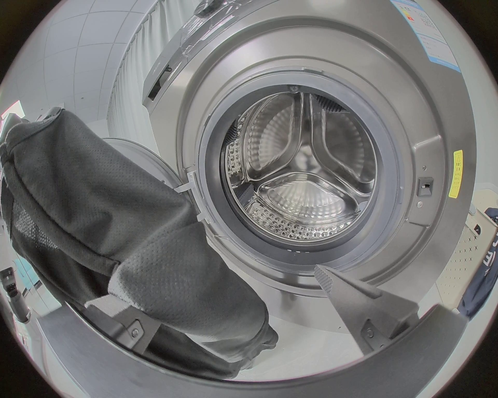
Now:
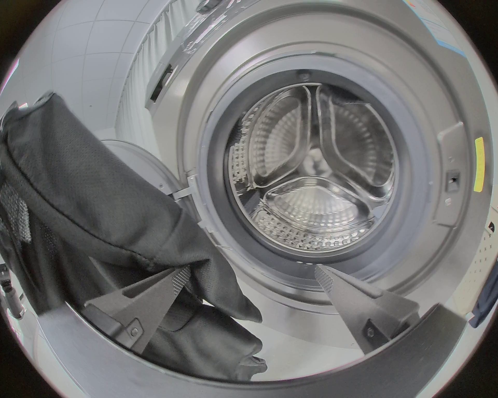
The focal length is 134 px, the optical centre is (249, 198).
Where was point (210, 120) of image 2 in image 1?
[208, 123]
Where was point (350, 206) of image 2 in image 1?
[338, 200]
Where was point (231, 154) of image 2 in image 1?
[227, 149]
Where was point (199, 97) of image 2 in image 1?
[198, 99]
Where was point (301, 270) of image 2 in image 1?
[291, 257]
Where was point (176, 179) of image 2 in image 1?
[176, 175]
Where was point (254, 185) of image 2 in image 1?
[248, 178]
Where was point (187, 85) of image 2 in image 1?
[186, 87]
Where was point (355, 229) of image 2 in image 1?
[343, 221]
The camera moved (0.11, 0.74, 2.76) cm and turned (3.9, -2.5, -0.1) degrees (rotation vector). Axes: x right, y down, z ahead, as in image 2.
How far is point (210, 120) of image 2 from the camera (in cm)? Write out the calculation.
Match in image 1: (208, 123)
Lens distortion: too large to triangulate
Estimated depth: about 17.8 cm
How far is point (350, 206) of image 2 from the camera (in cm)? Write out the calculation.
Match in image 1: (338, 200)
Lens distortion: too large to triangulate
Estimated depth: about 37.1 cm
